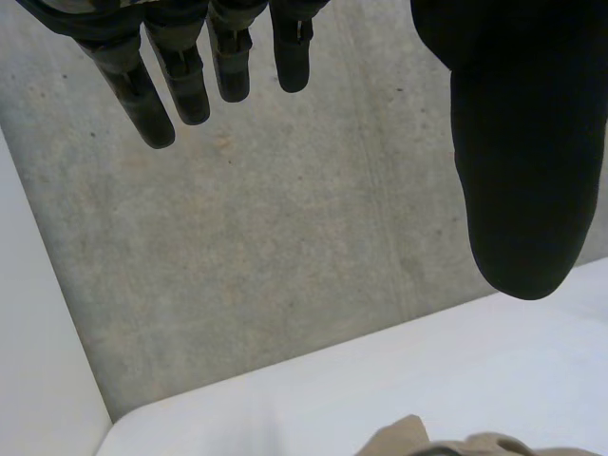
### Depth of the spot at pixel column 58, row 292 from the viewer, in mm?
607 mm from the camera.

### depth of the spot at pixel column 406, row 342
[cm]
Maybe 65.3 cm.

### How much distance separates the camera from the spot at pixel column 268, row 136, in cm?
That's 63.7 cm.

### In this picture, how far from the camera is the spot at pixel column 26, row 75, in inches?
About 22.5 in from the camera.

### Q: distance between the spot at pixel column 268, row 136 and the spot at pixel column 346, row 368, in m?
Just about 0.413 m.

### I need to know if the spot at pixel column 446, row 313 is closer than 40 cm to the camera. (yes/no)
No.

